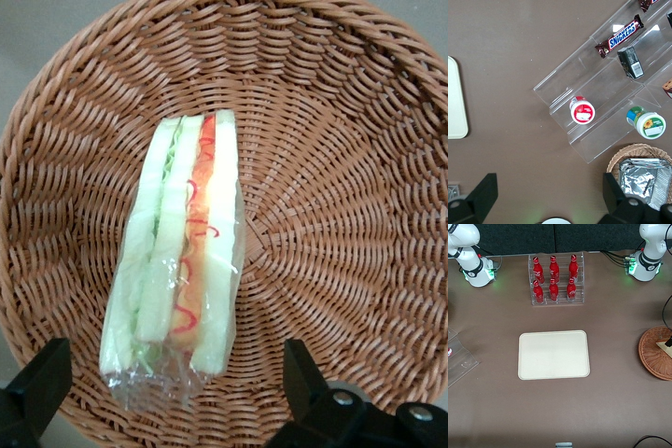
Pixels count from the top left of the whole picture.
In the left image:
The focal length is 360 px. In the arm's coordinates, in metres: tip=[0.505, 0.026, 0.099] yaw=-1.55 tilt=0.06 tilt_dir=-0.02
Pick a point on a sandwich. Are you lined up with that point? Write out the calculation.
Sandwich: at (181, 253)
Where the gripper would land: (179, 344)
Gap right in the image ≈ 0.002 m
Gap up in the image ≈ 0.042 m
Image right, in the arm's axes = (cos(yaw), sin(yaw)) = (cos(-1.55), sin(-1.55)) = (0.021, -1.000)
Image up, in the arm's axes = (-sin(yaw), cos(yaw)) = (1.000, 0.021)
Move = gap right × image right + gap up × image up = 0.002 × (0.021, -1.000) + 0.042 × (1.000, 0.021) = (0.042, -0.001) m
Target = tip + move = (0.505, 0.026) + (0.042, -0.001) = (0.547, 0.025) m
Distance to move = √(0.042² + (-0.001)²) = 0.042 m
Lined up (within 0.02 m)? 0.042 ≥ 0.02, so no
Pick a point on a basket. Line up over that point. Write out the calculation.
Basket: at (372, 215)
Where the gripper would land: (179, 344)
Gap right in the image ≈ 0.123 m
Gap up in the image ≈ 0.050 m
Image right, in the arm's axes = (cos(yaw), sin(yaw)) = (cos(-1.55), sin(-1.55)) = (0.021, -1.000)
Image up, in the arm's axes = (-sin(yaw), cos(yaw)) = (1.000, 0.021)
Move = gap right × image right + gap up × image up = 0.123 × (0.021, -1.000) + 0.050 × (1.000, 0.021) = (0.053, -0.122) m
Target = tip + move = (0.505, 0.026) + (0.053, -0.122) = (0.558, -0.096) m
Distance to move = √(0.053² + (-0.122)²) = 0.133 m
Lined up to begin with (within 0.02 m)? 0.133 ≥ 0.02, so no
